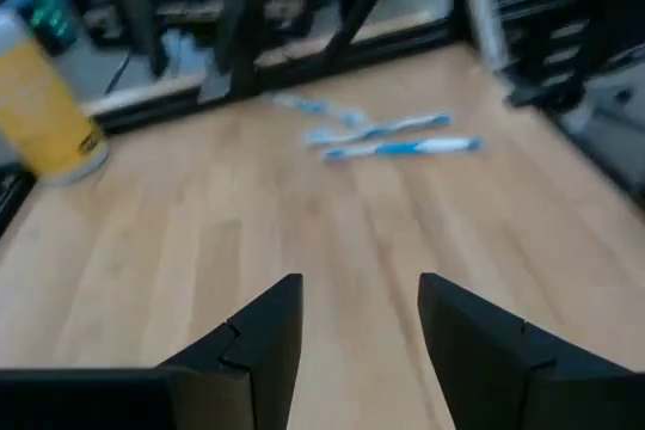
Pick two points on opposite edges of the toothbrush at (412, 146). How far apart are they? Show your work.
Real span: about 18.6 cm
Endpoints: (325, 153), (481, 142)
Span in pixels = sqrt((481 - 325)^2 + (153 - 142)^2) = 156 px
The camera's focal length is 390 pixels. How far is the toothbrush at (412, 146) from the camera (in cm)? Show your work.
Distance = focal length * real span / span in pixels = 390 * 18.6 / 156 = 46.5 cm
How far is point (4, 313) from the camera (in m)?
0.421
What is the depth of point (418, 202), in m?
0.404
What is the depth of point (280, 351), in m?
0.076
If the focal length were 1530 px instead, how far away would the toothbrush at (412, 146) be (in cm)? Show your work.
Distance = focal length * real span / span in pixels = 1530 * 18.6 / 156 = 182.4 cm
